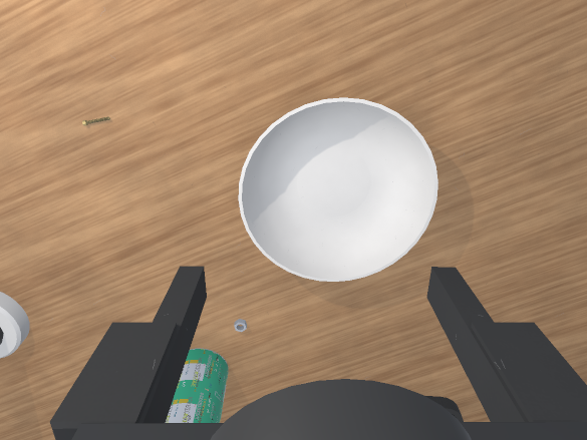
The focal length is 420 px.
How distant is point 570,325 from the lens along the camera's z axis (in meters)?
0.492

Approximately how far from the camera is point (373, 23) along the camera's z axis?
343 mm

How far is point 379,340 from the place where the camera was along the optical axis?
0.498 metres

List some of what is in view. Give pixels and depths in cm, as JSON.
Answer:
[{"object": "nut", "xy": [240, 327], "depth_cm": 48.3}, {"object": "bolt", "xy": [95, 120], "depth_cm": 37.2}, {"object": "can", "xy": [200, 389], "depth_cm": 44.3}, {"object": "bowl", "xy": [338, 189], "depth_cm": 40.5}]

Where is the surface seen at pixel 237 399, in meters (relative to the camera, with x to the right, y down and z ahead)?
(-0.073, 0.232, 0.539)

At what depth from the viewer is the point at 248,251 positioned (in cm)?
43.9

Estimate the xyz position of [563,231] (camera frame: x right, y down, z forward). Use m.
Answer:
(0.284, 0.012, 0.434)

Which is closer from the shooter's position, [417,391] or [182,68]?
[182,68]

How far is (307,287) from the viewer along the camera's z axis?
0.461 m

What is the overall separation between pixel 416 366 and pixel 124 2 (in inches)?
19.48

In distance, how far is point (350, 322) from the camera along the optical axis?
485 mm

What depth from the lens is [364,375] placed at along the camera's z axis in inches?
20.61

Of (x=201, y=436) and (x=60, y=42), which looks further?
(x=60, y=42)

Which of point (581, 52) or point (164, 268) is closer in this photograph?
point (581, 52)

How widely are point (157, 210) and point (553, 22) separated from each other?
39.3cm

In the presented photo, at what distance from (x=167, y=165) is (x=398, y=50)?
0.233 metres

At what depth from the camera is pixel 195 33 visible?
34.5 cm

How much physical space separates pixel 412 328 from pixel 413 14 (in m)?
0.336
